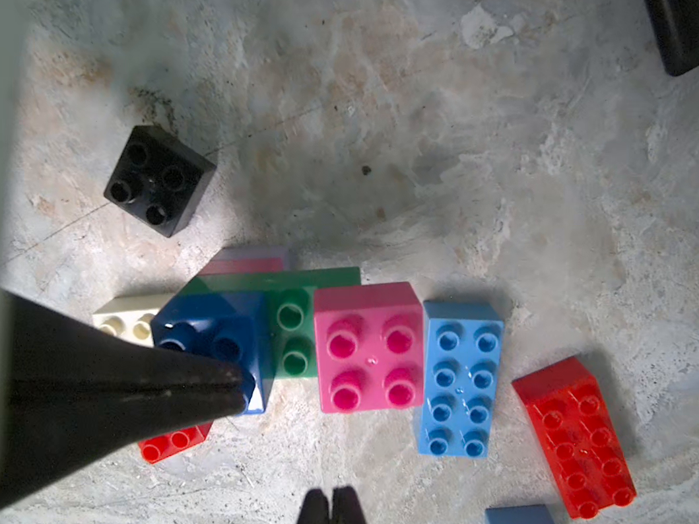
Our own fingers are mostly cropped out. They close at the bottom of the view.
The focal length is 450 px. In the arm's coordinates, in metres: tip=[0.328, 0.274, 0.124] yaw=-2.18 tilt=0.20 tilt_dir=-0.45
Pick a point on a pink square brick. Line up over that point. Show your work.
Pink square brick: at (369, 321)
Going straight down, the gripper lands at: (328, 410)
Gap right in the picture ≈ 0.011 m
Gap up in the picture ≈ 0.024 m
Picture right, in the arm's axes = (cos(yaw), sin(yaw)) = (cos(-2.18), sin(-2.18)) = (-0.572, -0.820)
Picture up, in the arm's axes = (-sin(yaw), cos(yaw)) = (0.820, -0.572)
Move = gap right × picture right + gap up × picture up = 0.011 × (-0.572, -0.820) + 0.024 × (0.820, -0.572) = (0.013, -0.023) m
Goal = tip + move = (0.328, 0.274) + (0.013, -0.023) = (0.341, 0.251) m
Distance to move = √(0.013² + (-0.023)²) = 0.026 m
Lined up before moving (within 0.02 m)? 0.026 ≥ 0.02, so no
